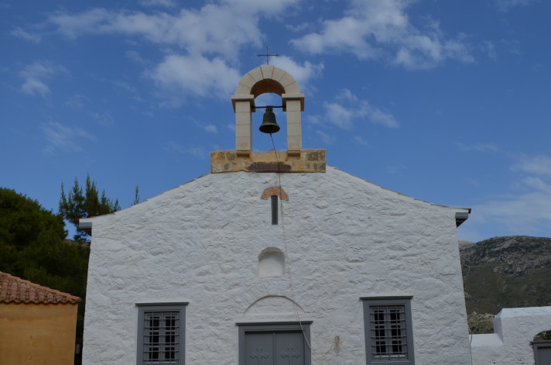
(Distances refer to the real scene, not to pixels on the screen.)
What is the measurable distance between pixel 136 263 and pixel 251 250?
2.11 meters

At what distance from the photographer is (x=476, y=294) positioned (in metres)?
37.1

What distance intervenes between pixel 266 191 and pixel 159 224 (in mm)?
2083

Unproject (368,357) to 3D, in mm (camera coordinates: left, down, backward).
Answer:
(-1644, 3082, -11389)

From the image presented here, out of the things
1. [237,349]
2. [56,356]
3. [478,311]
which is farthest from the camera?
[478,311]

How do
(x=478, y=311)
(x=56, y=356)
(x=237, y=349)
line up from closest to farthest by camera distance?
(x=237, y=349)
(x=56, y=356)
(x=478, y=311)

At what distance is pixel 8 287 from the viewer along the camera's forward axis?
14.8 m

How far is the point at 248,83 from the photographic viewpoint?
12.7m

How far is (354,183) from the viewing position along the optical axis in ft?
40.4

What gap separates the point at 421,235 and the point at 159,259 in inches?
191

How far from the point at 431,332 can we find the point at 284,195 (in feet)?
11.9

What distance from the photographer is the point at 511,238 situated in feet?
149

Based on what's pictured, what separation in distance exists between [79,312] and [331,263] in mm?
12564

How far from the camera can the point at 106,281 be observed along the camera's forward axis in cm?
1186

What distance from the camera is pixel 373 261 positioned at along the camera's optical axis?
11906mm

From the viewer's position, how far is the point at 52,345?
47.2 ft

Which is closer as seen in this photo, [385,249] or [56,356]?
[385,249]

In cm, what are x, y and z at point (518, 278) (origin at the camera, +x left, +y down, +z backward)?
(-1428, 563, -3793)

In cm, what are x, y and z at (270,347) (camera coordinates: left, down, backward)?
(9, 295, -1157)

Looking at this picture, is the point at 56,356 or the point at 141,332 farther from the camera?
the point at 56,356

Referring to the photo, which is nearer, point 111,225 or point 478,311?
point 111,225

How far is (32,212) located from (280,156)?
49.4 feet

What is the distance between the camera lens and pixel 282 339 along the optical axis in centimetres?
1162
